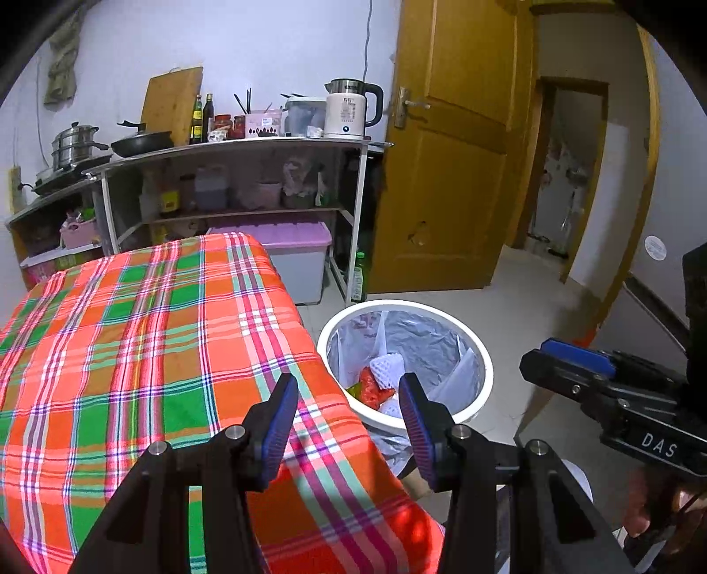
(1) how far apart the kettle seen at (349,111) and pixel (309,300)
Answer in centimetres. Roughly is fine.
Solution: The distance is about 81cm.
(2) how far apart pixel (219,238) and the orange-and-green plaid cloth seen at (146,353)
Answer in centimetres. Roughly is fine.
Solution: The distance is about 32cm.
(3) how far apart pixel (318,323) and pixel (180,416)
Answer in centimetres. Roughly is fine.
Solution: The distance is about 95cm.
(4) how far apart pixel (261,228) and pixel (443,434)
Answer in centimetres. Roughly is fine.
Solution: The distance is about 118cm.
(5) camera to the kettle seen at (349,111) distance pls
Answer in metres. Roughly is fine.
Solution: It's roughly 0.74m from the lens.
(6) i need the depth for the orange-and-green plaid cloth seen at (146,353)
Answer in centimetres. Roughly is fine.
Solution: Its depth is about 24cm.
